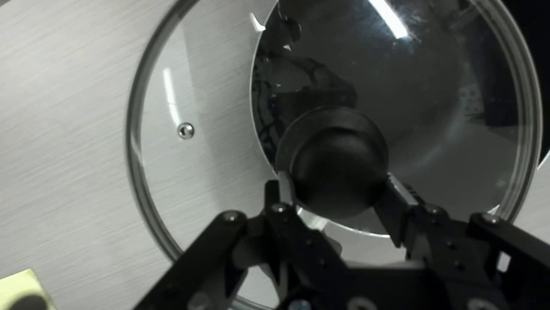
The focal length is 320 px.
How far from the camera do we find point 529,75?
0.596 ft

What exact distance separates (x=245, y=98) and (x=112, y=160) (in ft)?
0.613

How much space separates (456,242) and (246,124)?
0.294 m

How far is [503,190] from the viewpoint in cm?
19.8

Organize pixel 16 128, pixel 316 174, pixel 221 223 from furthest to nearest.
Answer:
1. pixel 16 128
2. pixel 316 174
3. pixel 221 223

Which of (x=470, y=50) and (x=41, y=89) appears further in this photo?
(x=41, y=89)

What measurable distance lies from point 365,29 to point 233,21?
20.3cm

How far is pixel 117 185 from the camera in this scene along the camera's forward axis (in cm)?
40.3

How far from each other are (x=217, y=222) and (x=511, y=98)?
7.28 inches

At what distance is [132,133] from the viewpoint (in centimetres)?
20.6

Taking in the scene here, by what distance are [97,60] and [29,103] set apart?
107mm

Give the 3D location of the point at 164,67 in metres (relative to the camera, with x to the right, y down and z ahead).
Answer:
(-0.128, -0.102, 0.363)

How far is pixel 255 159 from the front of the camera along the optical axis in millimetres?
378

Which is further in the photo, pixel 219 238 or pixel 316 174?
pixel 316 174

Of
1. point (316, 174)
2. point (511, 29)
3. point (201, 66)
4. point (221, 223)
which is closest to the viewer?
point (221, 223)

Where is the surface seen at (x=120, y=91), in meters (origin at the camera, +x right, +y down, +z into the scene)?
(-0.183, -0.077, 0.373)

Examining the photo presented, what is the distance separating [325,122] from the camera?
155mm

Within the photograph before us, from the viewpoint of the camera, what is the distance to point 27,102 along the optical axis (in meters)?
0.385

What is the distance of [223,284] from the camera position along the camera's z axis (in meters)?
0.100

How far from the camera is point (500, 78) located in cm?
18.5

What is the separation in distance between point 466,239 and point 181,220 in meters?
0.357

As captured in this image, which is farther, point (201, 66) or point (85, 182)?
point (85, 182)

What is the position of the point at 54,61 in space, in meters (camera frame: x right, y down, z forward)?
(-0.260, -0.111, 0.371)
